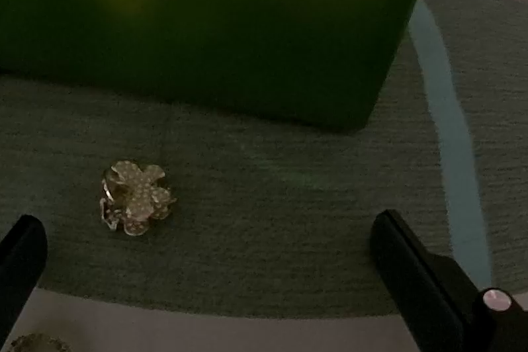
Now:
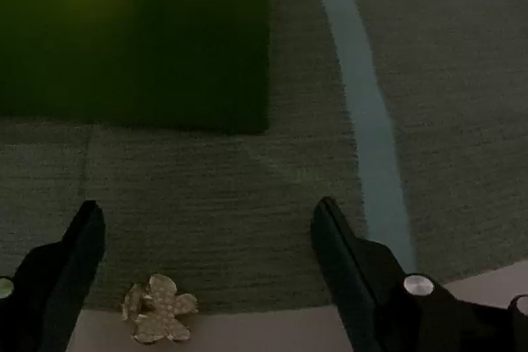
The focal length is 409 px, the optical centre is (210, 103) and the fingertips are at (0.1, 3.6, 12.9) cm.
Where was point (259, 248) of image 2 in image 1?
[355, 252]
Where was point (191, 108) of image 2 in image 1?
[294, 99]
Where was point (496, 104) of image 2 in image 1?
out of view
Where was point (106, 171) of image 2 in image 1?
[188, 156]
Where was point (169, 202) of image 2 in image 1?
[260, 196]
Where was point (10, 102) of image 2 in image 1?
[76, 70]
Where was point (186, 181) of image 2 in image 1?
[279, 176]
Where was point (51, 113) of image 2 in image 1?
[125, 87]
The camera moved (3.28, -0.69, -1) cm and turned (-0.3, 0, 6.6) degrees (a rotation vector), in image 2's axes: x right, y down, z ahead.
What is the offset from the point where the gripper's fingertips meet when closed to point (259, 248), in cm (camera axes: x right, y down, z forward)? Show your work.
In image 1: (355, 252)
Lens distortion: too large to triangulate
Estimated depth ≈ 12.3 cm
Right of the camera ≈ 1.6 cm
Down from the camera ≈ 4.6 cm
From the fingertips = (right, down, depth) - fingertips = (1.6, 4.6, 12.3) - (0.1, 3.6, 12.9) = (1.5, 1.0, -0.6) cm
Between the fingers? yes
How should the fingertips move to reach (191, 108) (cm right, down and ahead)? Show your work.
In image 1: (294, 99)
Lens distortion: small
With the camera's turn undone = (294, 99) rotated by (0.3, 0, -6.6) degrees = (293, 87)
Shift in x = 293 - 191 = 102 px
Pixels from centre = 293 - 210 = 83 px
Depth = (focal length × move right - pixels from centre × move ahead) / shift = (409 × 3.28 - 83 × (-1)) / 102 = (1341.52 - (-83)) / 102 = 1424.52 / 102 = 14.0 cm
Right of the camera = (x - centre x) × depth / focal length = (191 - 210) × 14.0 / 409 = -0.7 cm
Down from the camera = (y - centre y) × depth / focal length = (108 - 103) × 14.0 / 409 = 0.2 cm
From the fingertips = (right, down, depth) - fingertips = (-0.7, 0.2, 14.0) - (0.1, 3.6, 12.9) = (-0.8, -3.4, 1.1) cm
Between the fingers? no
